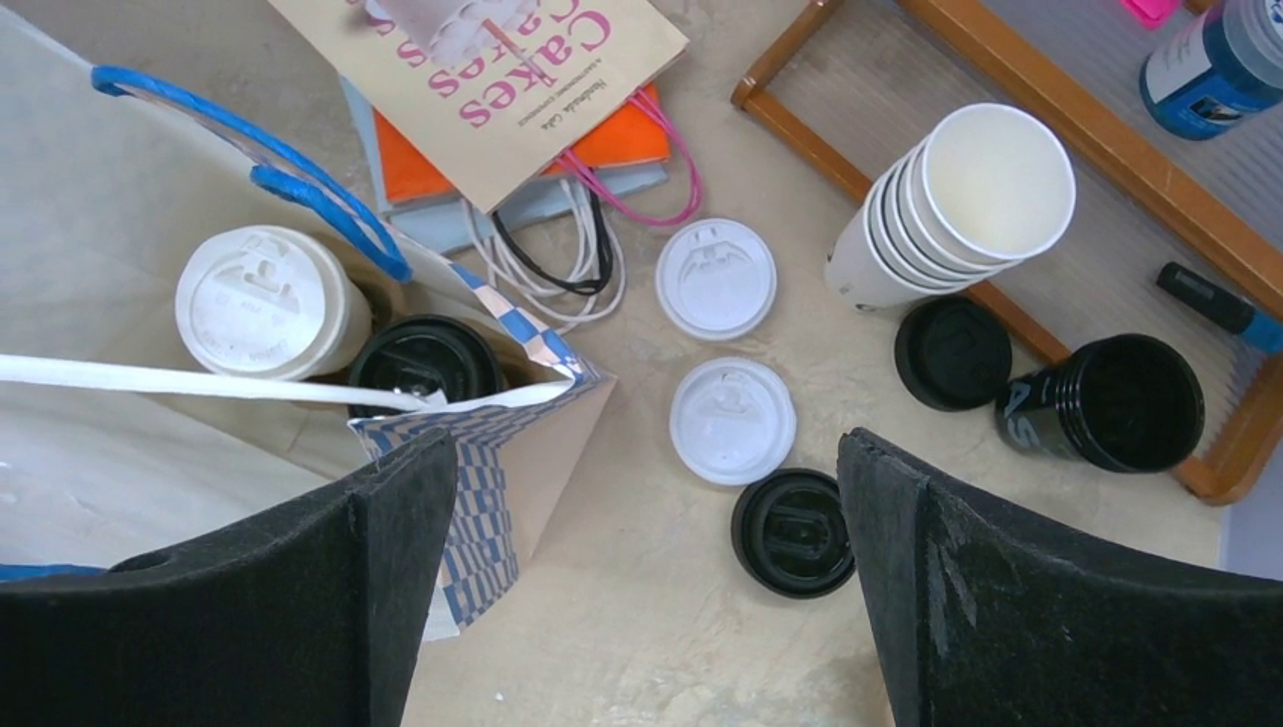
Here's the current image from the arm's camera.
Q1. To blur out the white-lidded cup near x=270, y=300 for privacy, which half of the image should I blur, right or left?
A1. Left.

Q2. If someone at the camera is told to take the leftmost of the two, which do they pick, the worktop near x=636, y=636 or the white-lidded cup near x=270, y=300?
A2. The white-lidded cup.

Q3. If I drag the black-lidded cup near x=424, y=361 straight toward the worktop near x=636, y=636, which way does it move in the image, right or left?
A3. Right.

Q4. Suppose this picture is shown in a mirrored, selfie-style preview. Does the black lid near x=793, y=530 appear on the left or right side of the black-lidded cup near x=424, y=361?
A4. Left.

